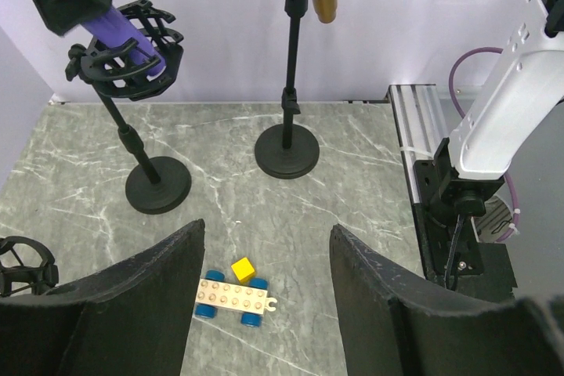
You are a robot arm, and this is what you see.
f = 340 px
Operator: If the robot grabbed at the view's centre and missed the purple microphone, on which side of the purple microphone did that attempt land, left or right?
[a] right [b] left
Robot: [a] right
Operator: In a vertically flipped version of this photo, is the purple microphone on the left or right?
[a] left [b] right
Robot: [a] left
